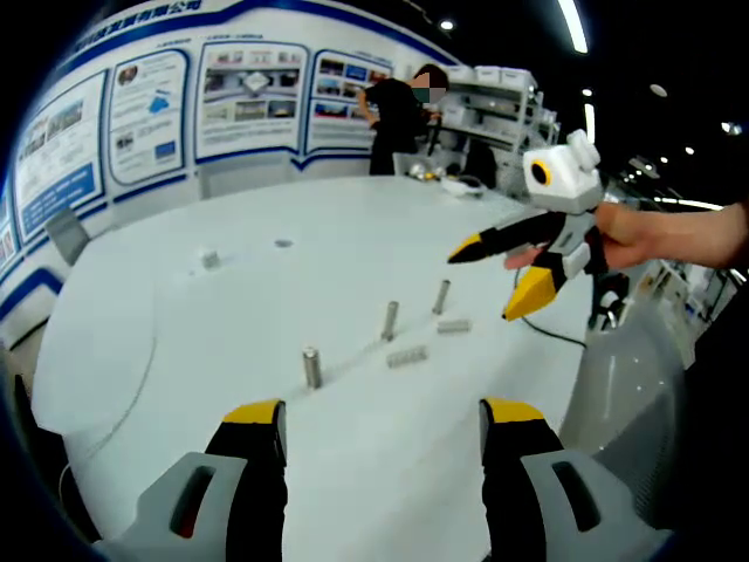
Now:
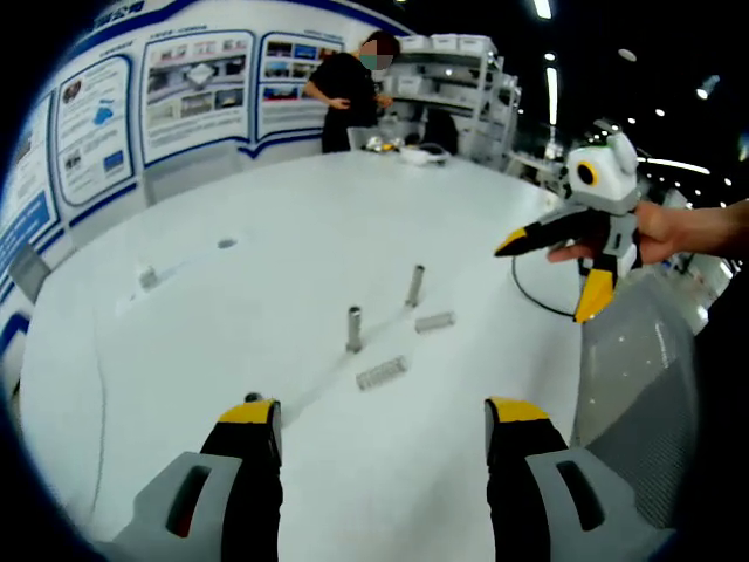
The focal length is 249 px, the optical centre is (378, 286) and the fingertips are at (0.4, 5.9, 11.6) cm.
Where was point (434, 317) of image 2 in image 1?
[454, 323]
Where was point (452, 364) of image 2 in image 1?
[464, 360]
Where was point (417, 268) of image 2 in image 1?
[444, 282]
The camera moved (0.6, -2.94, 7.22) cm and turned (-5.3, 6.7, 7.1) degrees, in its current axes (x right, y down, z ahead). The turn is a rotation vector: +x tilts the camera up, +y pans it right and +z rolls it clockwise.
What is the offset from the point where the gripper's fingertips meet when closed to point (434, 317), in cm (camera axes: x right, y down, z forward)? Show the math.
In image 1: (454, 323)
Lens distortion: small
Corrected for the turn = (454, 323) rotated by (5.3, -6.7, -7.1) degrees = (425, 291)
Disparity in y = 291 − 317 = -26 px
Pixels from centre = 291 − 286 = 5 px
Depth = (focal length × move down − pixels from centre × move ahead) / disparity = (249 × (-2.94) − 5 × 7.22) / (-26) = (-732.06 − 36.1) / (-26) = -768.16 / (-26) = 29.5 cm
Right of the camera ≈ 6.8 cm
Down from the camera ≈ 3.8 cm
From the fingertips = (right, down, depth) − fingertips = (6.8, 3.8, 29.5) − (0.4, 5.9, 11.6) = (6.4, -2.1, 17.9) cm
Would closing now pinch that exact spot? no
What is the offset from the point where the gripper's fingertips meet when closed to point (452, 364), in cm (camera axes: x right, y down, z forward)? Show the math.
In image 1: (464, 360)
Lens distortion: small
Corrected for the turn = (464, 360) rotated by (5.3, -6.7, -7.1) degrees = (438, 325)
Disparity in y = 325 − 364 = -39 px
Pixels from centre = 325 − 286 = 39 px
Depth = (focal length × move down − pixels from centre × move ahead) / disparity = (249 × (-2.94) − 39 × 7.22) / (-39) = (-732.06 − 281.58) / (-39) = -1013.64 / (-39) = 26.0 cm
Right of the camera ≈ 8.2 cm
Down from the camera ≈ 8.7 cm
From the fingertips = (right, down, depth) − fingertips = (8.2, 8.7, 26.0) − (0.4, 5.9, 11.6) = (7.8, 2.8, 14.4) cm
Would closing now pinch that exact spot? no
